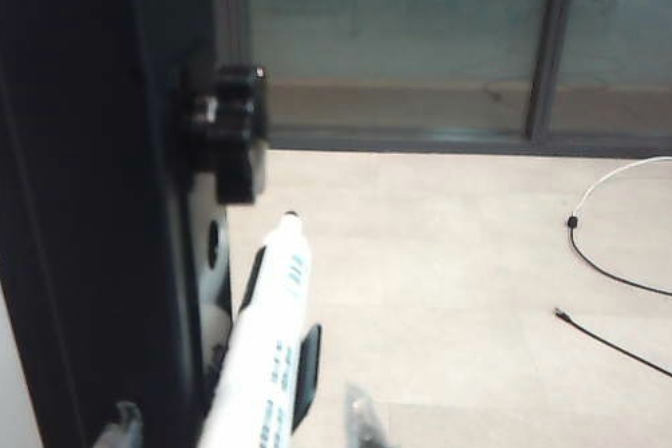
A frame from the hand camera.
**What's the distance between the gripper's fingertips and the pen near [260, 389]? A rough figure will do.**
The straight-line distance between the gripper tips and the pen near [260, 389] is 9 mm.

